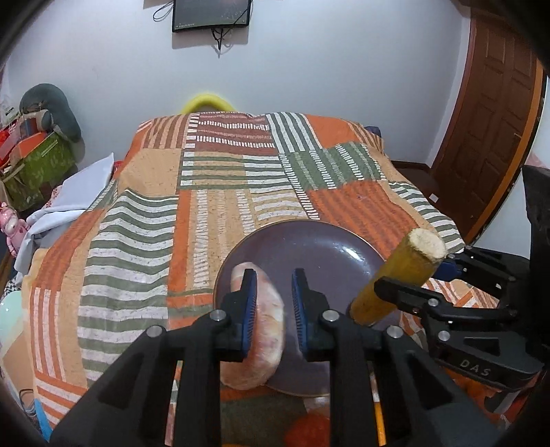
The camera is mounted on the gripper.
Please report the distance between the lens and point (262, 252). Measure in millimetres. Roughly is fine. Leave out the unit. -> 230
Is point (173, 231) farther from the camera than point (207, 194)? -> nope
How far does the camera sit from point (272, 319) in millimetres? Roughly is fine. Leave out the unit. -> 158
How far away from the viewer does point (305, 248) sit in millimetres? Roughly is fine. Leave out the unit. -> 244
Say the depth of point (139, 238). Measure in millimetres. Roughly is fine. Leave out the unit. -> 232
